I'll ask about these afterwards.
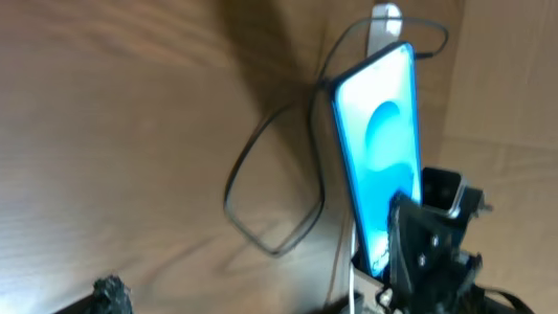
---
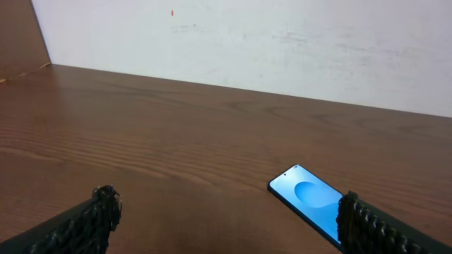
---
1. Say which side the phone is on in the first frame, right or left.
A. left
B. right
B.
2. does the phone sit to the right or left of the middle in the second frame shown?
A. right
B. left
A.
